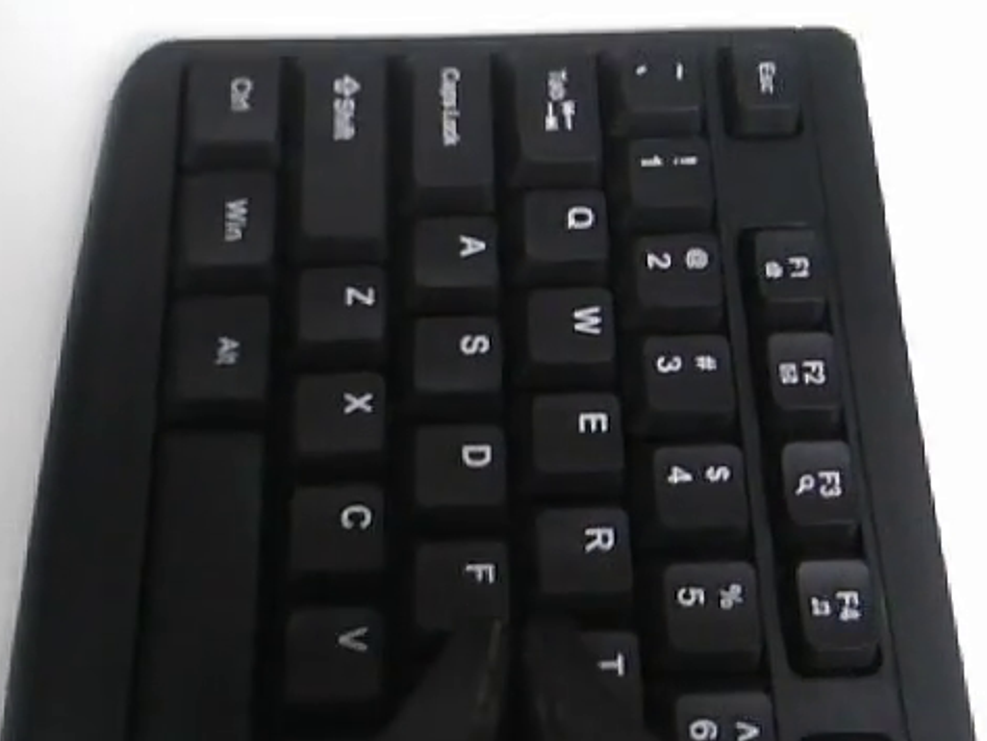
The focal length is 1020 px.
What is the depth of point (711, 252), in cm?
17.6
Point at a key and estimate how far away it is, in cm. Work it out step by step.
Location: (342, 157)
Edge pixels: (300, 158), (386, 158)
Apparent size = 386 - 300 = 86 px
Real size ≈ 1.5 cm
Depth = focal length * real size / apparent size = 1020 * 1.5 / 86 = 17.8 cm
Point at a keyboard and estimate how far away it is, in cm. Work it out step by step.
Location: (513, 327)
Edge pixels: (36, 515), (931, 511)
Apparent size = sqrt((931 - 36)^2 + (515 - 511)^2) = 895 px
Real size ≈ 14.4 cm
Depth = focal length * real size / apparent size = 1020 * 14.4 / 895 = 16.4 cm
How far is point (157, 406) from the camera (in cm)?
16.9
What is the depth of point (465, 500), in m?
0.161
